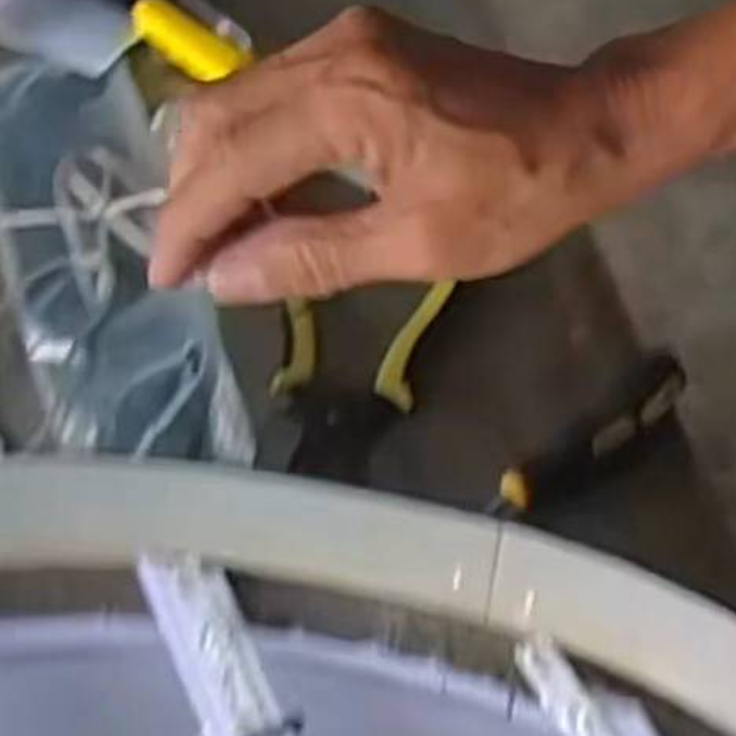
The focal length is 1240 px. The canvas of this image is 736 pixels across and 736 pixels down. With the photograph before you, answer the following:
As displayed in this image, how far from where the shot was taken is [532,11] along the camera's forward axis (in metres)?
2.068

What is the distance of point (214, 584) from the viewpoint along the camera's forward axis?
19.09 inches

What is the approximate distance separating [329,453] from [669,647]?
0.232 meters

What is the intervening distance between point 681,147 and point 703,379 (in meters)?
1.262

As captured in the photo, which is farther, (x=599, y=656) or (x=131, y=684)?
(x=131, y=684)

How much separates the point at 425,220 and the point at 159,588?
0.214m

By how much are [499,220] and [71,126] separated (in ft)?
1.448

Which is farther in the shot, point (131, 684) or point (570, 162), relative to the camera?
point (131, 684)

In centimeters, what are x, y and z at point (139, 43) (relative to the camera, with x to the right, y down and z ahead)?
(-14.1, -20.0, 76.2)

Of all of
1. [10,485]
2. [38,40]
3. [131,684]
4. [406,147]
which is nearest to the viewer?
[406,147]

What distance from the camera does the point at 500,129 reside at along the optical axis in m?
0.334

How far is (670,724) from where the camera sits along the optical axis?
0.455m

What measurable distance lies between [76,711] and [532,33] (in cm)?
168.7

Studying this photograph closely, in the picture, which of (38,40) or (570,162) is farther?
(38,40)

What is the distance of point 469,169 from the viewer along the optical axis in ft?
1.100

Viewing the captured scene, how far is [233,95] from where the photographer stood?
1.145 feet

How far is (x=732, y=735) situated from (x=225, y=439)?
0.258 metres

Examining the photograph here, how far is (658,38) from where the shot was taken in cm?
36.4

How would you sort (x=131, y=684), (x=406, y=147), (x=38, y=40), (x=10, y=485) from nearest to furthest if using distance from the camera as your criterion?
(x=406, y=147) < (x=10, y=485) < (x=131, y=684) < (x=38, y=40)

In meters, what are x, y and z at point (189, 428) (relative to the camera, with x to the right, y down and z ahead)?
(-0.083, 0.028, 0.588)

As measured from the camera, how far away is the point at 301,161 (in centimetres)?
33.7

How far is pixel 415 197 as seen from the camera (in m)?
0.337

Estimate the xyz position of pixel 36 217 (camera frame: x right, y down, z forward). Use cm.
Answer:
(-18.0, -8.3, 68.6)
